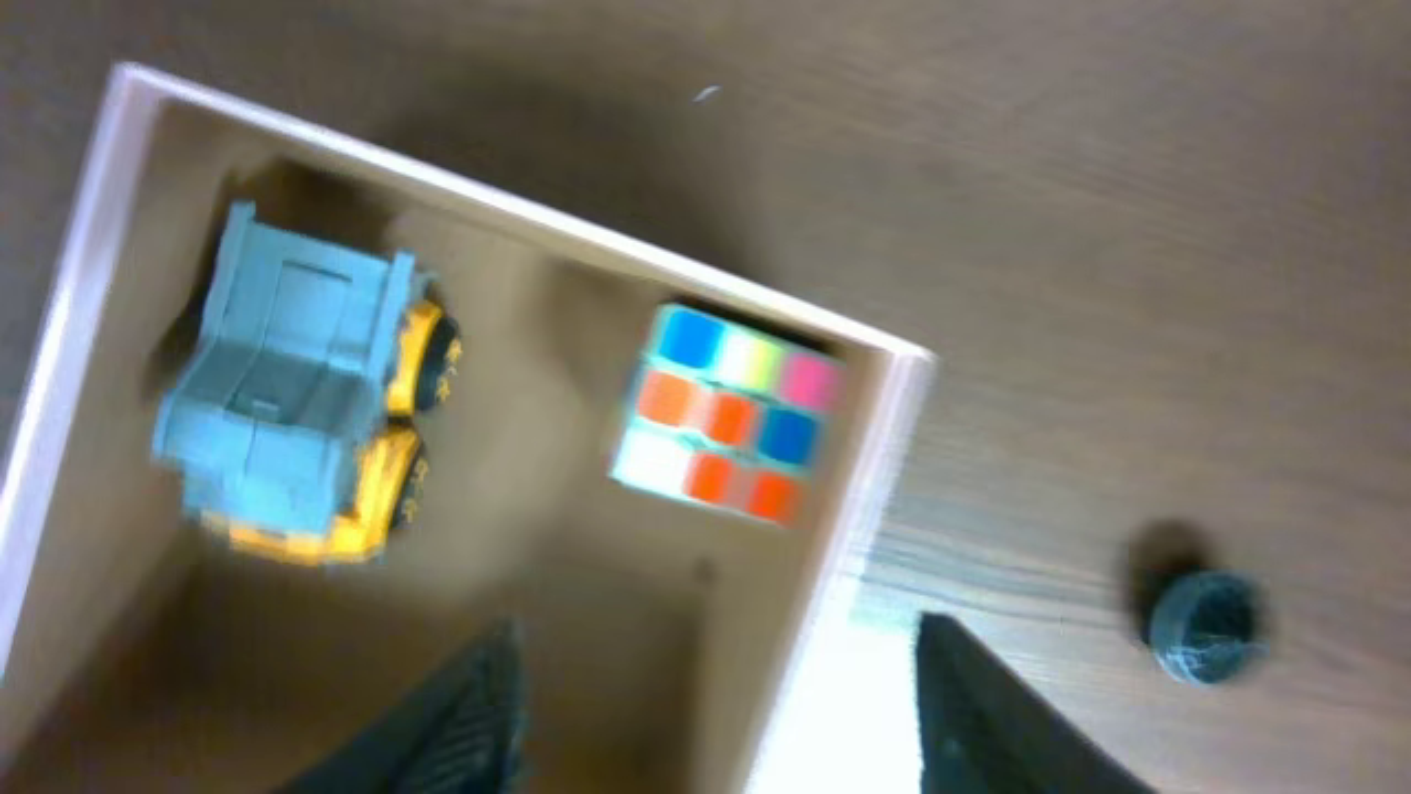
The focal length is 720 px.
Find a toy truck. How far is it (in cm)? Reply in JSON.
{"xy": [325, 356], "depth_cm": 19.1}
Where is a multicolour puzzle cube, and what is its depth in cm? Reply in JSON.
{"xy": [733, 389], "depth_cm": 21.9}
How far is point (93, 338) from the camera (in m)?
0.157
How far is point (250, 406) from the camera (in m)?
0.179
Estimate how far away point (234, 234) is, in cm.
18.3
